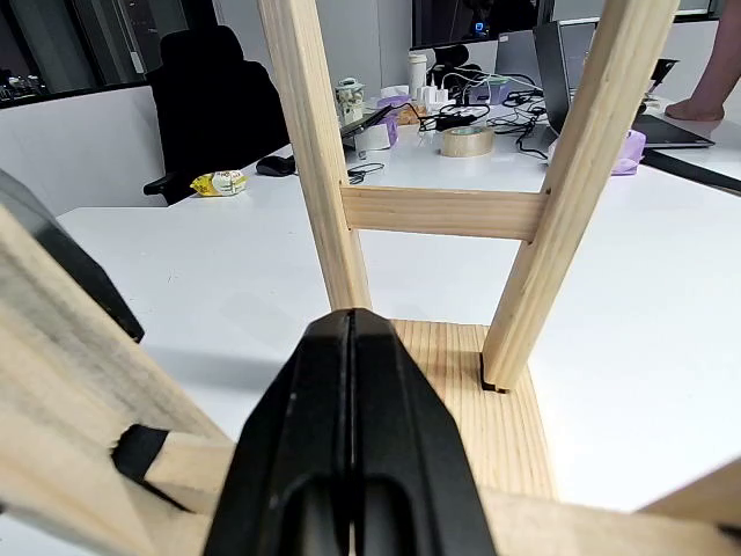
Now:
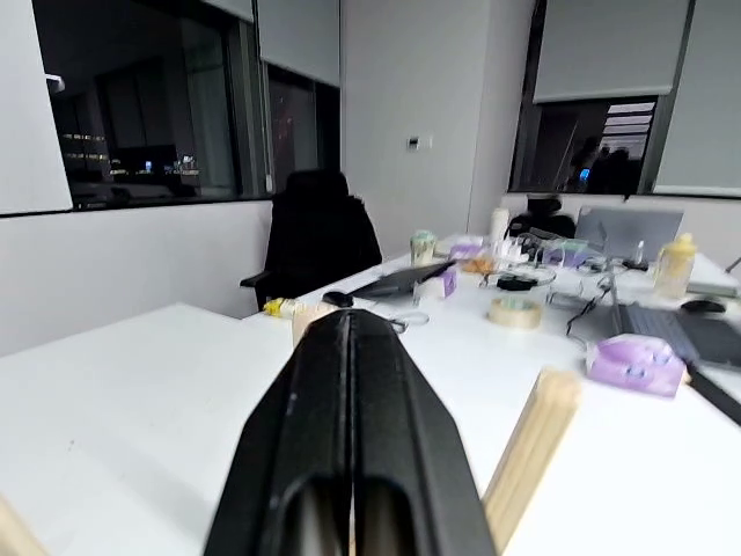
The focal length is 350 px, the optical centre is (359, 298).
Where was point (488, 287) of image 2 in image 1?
[428, 130]
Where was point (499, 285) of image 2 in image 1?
[439, 125]
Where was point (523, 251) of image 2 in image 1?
[450, 97]
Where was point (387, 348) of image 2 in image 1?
on the gripper
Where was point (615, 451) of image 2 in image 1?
[603, 216]
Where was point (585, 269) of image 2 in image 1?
[510, 103]
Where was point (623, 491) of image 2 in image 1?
[624, 240]
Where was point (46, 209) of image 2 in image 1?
out of view
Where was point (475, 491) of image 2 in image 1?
on the gripper
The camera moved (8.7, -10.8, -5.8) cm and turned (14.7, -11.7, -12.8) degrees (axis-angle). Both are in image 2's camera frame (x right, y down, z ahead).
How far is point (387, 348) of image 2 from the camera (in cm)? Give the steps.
Same point in image 1: it moves with the camera, so can't triangulate
Depth ≈ 7.5 cm
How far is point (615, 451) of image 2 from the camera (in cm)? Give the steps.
Same point in image 1: (603, 216)
Lens distortion: small
With the camera's turn undone = (603, 216) rotated by (-14.7, 11.7, 12.8) degrees = (730, 375)
Disparity in x = 730 - 615 = 115 px
Pixels from centre = 730 - 359 = 371 px
Depth = (focal length * move right - pixels from centre * move ahead) / disparity = (350 * 8.7 - 371 * (-5.8)) / 115 = (3045 - (-2151.8)) / 115 = 5196.8 / 115 = 45.2 cm
